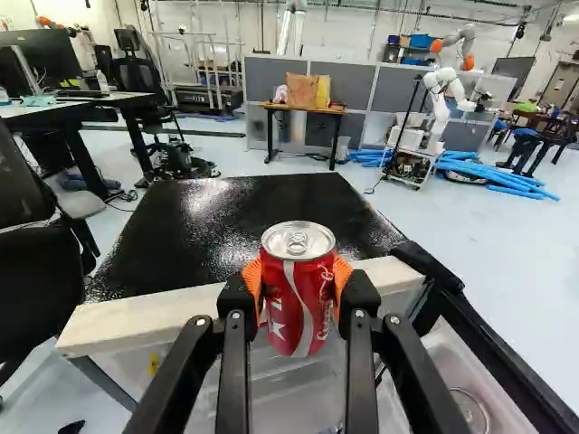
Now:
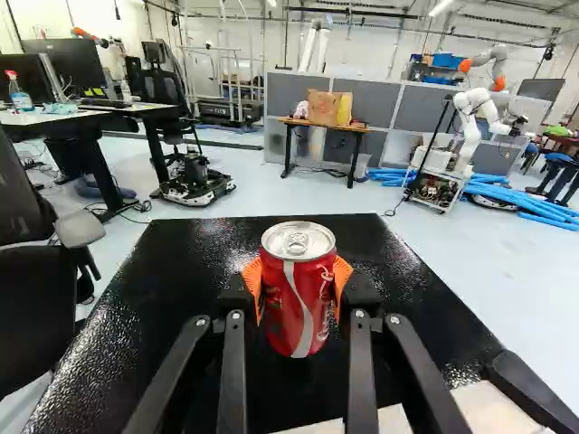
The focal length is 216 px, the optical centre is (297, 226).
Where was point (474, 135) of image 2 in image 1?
[443, 113]
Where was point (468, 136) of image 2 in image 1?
[437, 114]
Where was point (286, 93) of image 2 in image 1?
[264, 78]
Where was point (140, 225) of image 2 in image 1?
[129, 213]
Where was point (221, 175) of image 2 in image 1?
[205, 162]
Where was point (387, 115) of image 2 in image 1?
[364, 97]
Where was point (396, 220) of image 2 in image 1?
[375, 197]
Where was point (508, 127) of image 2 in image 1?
[474, 104]
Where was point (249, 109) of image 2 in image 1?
[228, 96]
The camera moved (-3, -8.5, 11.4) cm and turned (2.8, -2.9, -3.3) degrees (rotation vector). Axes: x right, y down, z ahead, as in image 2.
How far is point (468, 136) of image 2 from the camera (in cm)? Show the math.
In image 1: (437, 114)
Lens distortion: small
Without the rotation = (437, 114) rotated by (-2.8, 2.9, 3.3) degrees = (456, 132)
Disparity in x = 456 - 468 = -12 px
Pixels from centre = 456 - 297 = 159 px
Depth = (focal length * move right - pixels from centre * move ahead) / disparity = (216 * (-3) - 159 * 11.4) / (-12) = (-648 - 1812.6) / (-12) = -2460.6 / (-12) = 205.0 cm
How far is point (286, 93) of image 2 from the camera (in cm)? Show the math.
In image 1: (264, 78)
Lens distortion: small
Without the rotation = (264, 78) rotated by (-2.8, 2.9, 3.3) degrees = (284, 92)
Disparity in x = 284 - 286 = -2 px, too small to triangulate
Depth: about 275.4 cm
